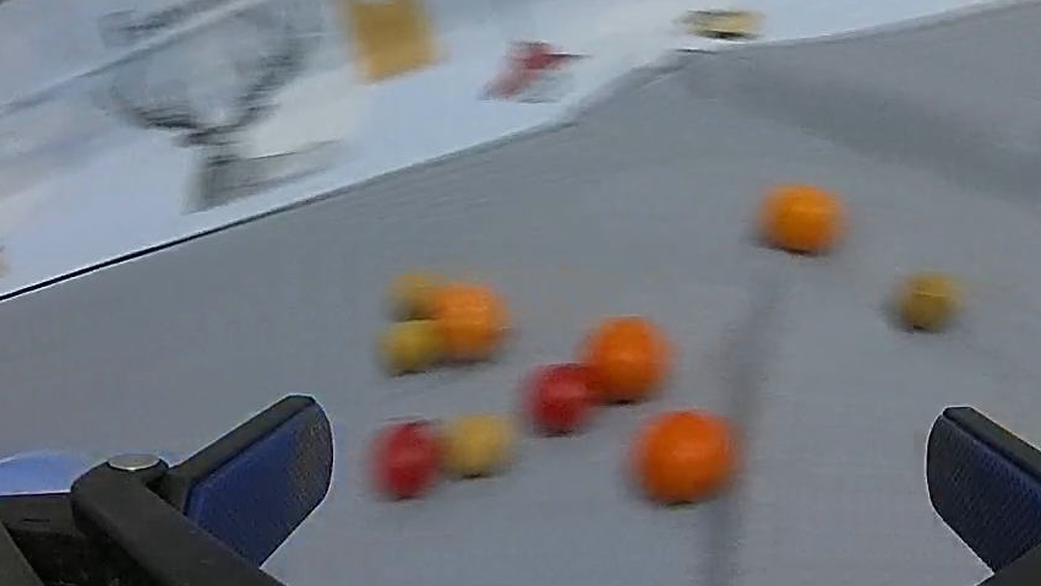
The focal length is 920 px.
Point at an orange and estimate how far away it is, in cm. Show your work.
Position in the image: (683, 457)
Edges: (633, 456), (736, 456)
Size in the image = 736 − 633 = 103 px
True size ≈ 4.1 cm
Depth = focal length × true size ÷ size in the image = 920 × 4.1 ÷ 103 = 36.6 cm
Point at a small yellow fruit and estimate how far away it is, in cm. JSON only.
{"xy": [479, 441], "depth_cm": 38.1}
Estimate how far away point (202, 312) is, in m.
0.514
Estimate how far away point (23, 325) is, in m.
0.527
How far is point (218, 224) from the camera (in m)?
0.591
